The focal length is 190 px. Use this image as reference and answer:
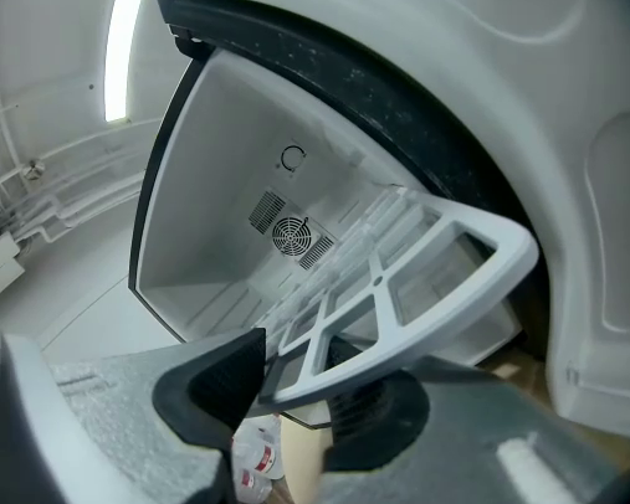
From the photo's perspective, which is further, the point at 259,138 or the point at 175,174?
the point at 259,138

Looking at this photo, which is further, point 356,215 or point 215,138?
point 356,215

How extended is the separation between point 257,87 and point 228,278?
0.385 metres

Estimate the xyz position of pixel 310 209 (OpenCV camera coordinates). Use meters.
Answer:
(-0.009, -0.082, 0.351)

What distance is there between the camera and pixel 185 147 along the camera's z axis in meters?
0.153

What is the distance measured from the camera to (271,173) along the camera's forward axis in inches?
13.20

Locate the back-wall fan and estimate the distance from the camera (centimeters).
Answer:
(293, 231), 36.7 centimeters

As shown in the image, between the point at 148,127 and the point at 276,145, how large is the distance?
293.7cm

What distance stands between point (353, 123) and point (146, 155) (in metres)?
2.847

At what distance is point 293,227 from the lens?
0.364 metres

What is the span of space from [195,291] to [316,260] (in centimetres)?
25.6

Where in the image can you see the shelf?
(447,273)

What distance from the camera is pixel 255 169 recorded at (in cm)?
33.3

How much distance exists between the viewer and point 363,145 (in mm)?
118

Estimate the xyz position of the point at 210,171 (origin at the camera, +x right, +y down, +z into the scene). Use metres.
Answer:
(-0.144, -0.111, 0.224)

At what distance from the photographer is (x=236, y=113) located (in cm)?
17.7

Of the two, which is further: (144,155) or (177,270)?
(144,155)

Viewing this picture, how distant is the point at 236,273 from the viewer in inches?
17.13

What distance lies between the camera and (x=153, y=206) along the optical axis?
17.0 cm
